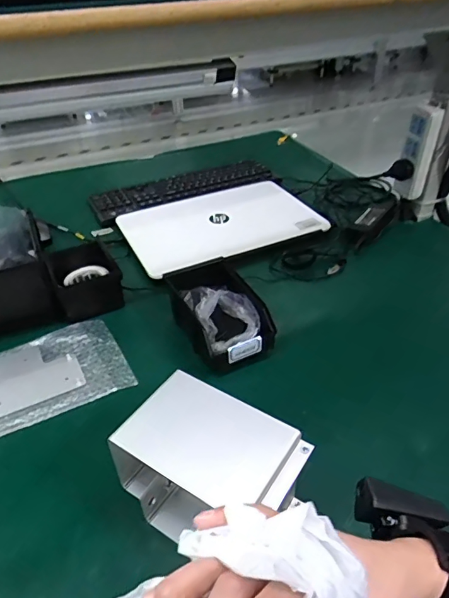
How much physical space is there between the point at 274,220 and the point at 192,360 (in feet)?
1.33

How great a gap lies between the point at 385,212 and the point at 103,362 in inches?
25.35

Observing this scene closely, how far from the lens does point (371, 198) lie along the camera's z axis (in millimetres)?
1070

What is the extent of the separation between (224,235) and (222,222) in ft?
0.09

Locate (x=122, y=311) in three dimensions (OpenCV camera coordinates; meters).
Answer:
(-0.169, 0.020, 0.768)

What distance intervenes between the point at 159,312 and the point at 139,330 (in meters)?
0.05

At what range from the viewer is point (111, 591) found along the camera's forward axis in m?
0.44

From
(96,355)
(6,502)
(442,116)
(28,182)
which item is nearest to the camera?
(6,502)

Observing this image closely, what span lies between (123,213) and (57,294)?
326 mm

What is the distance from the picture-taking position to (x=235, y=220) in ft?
3.08

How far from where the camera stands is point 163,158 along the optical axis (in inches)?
48.62

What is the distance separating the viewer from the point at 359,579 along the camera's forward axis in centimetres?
23.0

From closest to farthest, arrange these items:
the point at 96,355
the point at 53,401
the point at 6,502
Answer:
the point at 6,502 → the point at 53,401 → the point at 96,355

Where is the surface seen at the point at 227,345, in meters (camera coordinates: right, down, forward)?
(0.004, 0.065, 0.655)

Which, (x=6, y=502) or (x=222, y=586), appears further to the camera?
(x=6, y=502)

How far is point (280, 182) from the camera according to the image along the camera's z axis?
1.10 m

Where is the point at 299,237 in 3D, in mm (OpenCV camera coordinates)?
(149, -121, 917)

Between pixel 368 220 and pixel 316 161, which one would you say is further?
pixel 316 161

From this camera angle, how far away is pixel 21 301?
71.5 centimetres

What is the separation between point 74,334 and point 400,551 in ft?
1.77

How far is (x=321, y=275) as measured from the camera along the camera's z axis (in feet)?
2.78

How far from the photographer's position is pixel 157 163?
1236 mm

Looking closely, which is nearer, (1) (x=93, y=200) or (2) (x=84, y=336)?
(2) (x=84, y=336)
